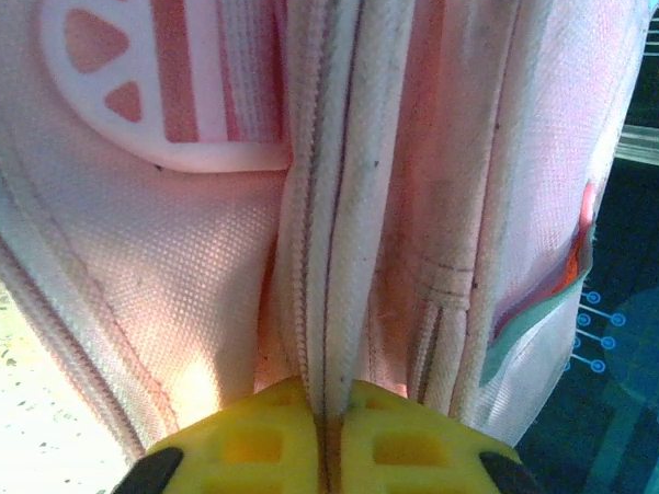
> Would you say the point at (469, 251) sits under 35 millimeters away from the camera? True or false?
false
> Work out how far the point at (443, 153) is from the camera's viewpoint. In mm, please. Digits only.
80
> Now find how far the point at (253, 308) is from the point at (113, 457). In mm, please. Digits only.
110
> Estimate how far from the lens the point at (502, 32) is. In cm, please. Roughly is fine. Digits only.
7
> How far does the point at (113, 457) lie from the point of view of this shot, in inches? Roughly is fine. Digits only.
6
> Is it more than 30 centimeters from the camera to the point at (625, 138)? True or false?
true
